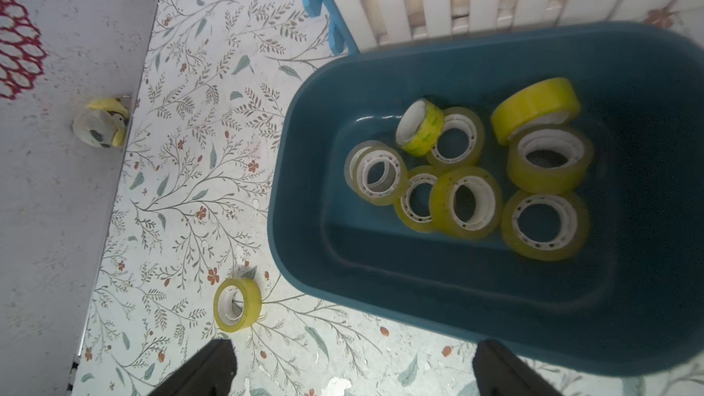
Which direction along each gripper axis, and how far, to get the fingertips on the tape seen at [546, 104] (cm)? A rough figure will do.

It's 12 centimeters to the right, 7 centimeters up and 11 centimeters forward in the gripper's frame.

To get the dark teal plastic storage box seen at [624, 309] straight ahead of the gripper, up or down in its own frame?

Move the gripper down.

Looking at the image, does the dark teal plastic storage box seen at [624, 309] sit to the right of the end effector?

Yes

